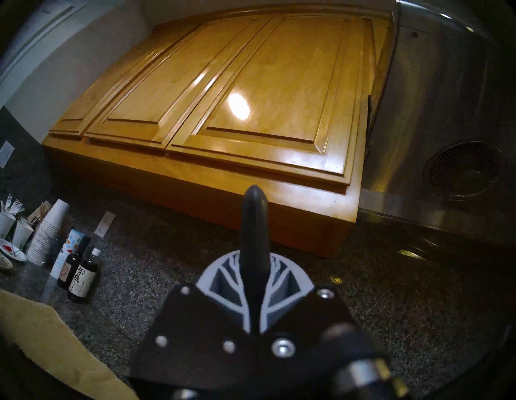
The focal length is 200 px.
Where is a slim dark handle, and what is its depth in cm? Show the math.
Location: (255, 242)
Edge pixels: (239, 260), (269, 259)
Size in pixels = sqrt((269 - 239)^2 + (260 - 259)^2) = 30 px
Real size: about 1.6 cm
Depth = focal length * real size / size in pixels = 200 * 1.6 / 30 = 10.7 cm
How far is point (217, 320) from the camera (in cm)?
6.3
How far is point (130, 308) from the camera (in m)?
0.58
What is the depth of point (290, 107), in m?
0.44
